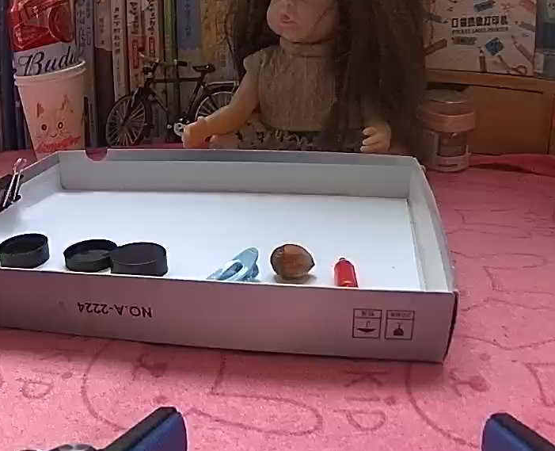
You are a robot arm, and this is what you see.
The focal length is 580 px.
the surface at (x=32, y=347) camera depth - 0.263 m
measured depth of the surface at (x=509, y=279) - 0.330 m
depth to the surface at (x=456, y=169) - 0.536 m
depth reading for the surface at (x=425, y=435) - 0.208 m
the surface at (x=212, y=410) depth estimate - 0.226 m
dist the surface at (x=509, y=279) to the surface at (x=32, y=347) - 0.266 m
